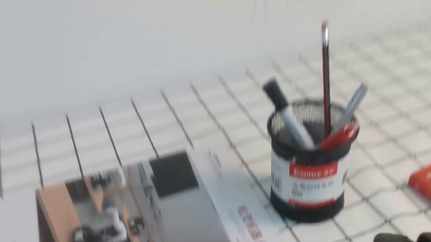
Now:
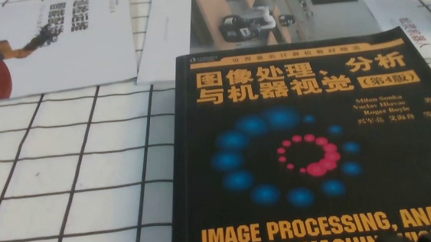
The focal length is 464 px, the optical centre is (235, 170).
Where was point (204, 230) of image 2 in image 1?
out of view
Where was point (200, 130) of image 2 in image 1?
out of view
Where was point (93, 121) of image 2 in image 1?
out of view
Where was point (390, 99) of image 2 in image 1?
out of view
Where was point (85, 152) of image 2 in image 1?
out of view
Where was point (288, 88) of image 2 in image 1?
out of view
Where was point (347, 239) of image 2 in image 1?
out of view
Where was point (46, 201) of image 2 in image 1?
out of view
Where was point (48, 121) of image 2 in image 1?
out of view
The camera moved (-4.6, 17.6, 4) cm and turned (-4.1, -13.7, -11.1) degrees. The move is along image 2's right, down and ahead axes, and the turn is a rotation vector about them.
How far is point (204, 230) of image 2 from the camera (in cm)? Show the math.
Same point in image 1: out of view, so can't triangulate
Depth by eye: about 24.1 cm
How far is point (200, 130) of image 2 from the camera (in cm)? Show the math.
Same point in image 1: out of view, so can't triangulate
Depth by eye: about 30.8 cm
